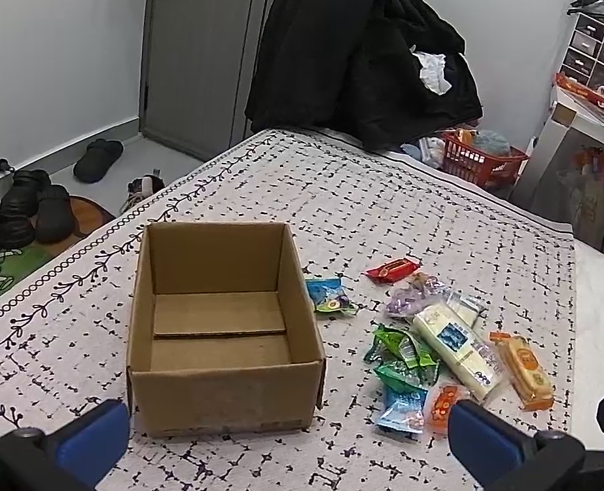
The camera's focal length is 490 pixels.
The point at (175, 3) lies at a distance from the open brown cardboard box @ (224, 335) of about 1.5 m.
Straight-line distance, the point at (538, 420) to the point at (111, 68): 1.7 m.
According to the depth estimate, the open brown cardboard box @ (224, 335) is 0.5 m from the camera.
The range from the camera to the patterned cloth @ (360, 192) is 0.8 m.
